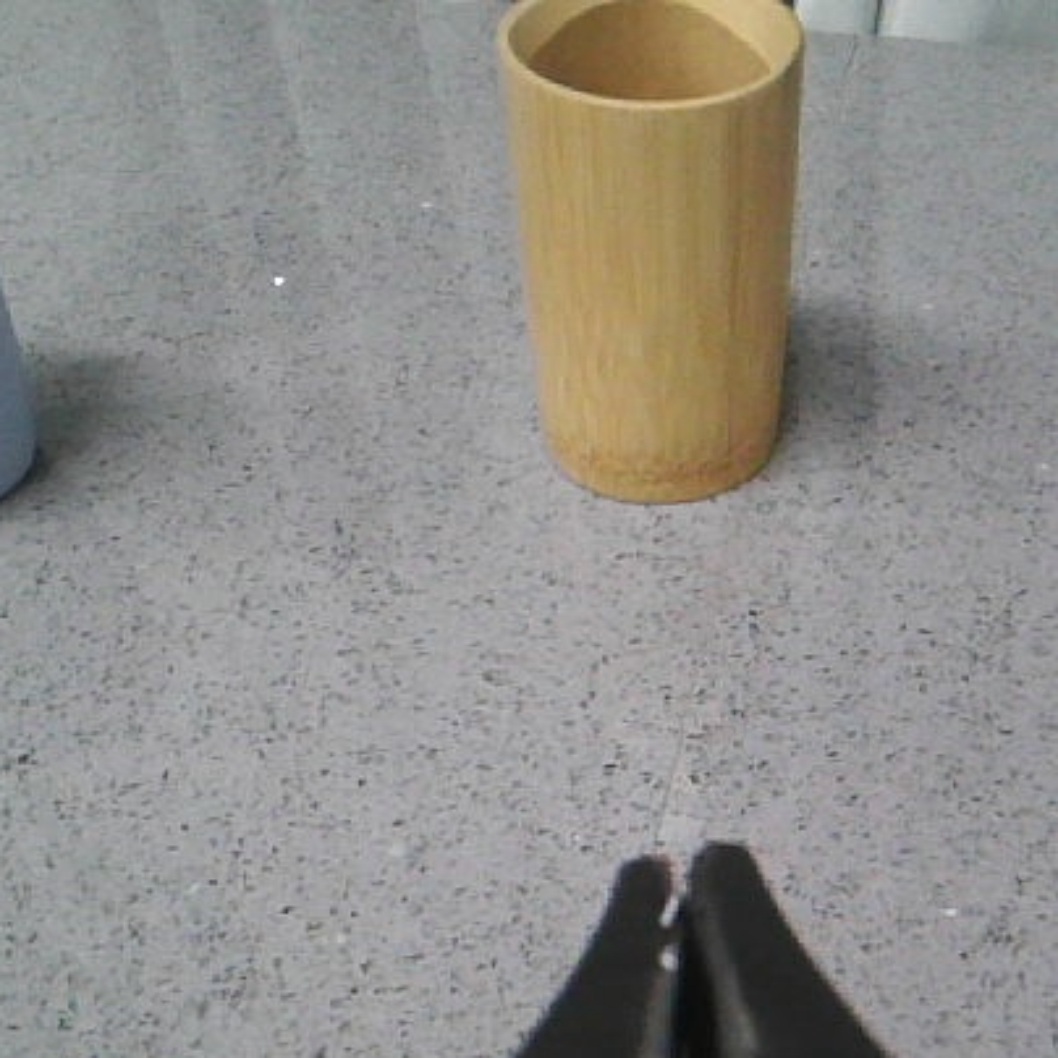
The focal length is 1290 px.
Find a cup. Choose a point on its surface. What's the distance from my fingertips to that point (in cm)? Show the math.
Where the fingertips would meet: at (710, 951), depth ≈ 11.7 cm
Cup: at (653, 106), depth ≈ 30.5 cm
Forward = object depth − fingertip depth = 30.5 − 11.7 = 18.8 cm
Right of the fingertips ≈ -0.9 cm
Down from the fingertips ≈ -14.8 cm
Straight-line distance = √(forward² + right² + down²) = √(18.8² + (-0.9)² + (-14.8)²) = 23.9 cm
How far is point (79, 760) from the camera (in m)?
0.333
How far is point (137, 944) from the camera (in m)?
0.297
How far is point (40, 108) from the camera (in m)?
0.582
